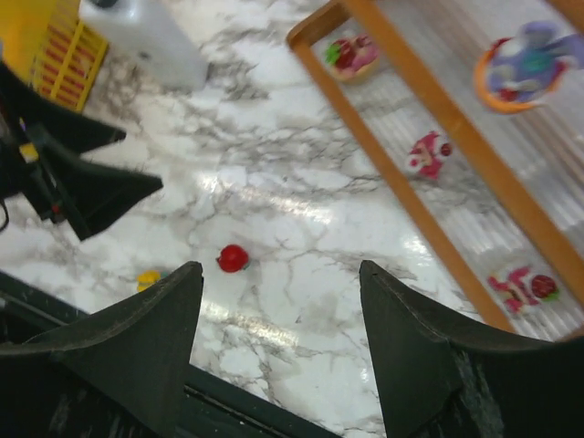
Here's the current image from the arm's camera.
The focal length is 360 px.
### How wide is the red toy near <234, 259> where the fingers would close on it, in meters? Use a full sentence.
The true width of the red toy near <234, 259> is 0.035 meters.

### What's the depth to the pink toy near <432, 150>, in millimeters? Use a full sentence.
The depth of the pink toy near <432, 150> is 370 millimeters.

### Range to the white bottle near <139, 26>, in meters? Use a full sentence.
In camera coordinates, the white bottle near <139, 26> has a depth of 0.385 meters.

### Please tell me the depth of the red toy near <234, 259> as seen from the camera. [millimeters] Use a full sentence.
From the viewpoint of this photo, the red toy near <234, 259> is 433 millimeters away.

